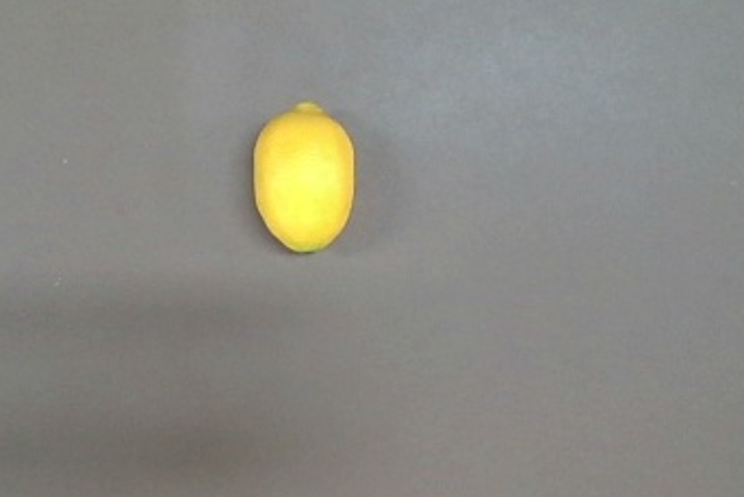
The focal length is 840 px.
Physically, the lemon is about 4 in in length.
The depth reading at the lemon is 20 in.
